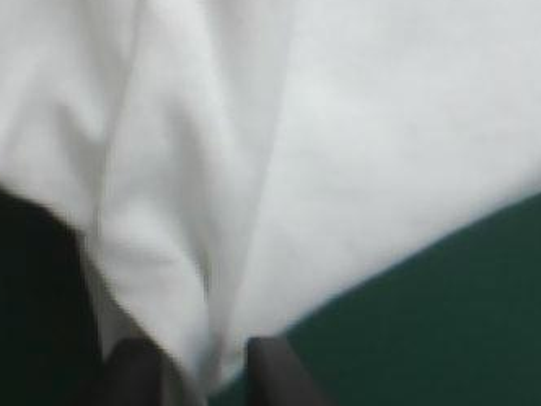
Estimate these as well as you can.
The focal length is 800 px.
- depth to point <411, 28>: 129 mm
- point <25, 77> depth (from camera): 105 mm
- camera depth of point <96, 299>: 141 mm
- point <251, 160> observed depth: 109 mm
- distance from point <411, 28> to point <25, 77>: 61 mm
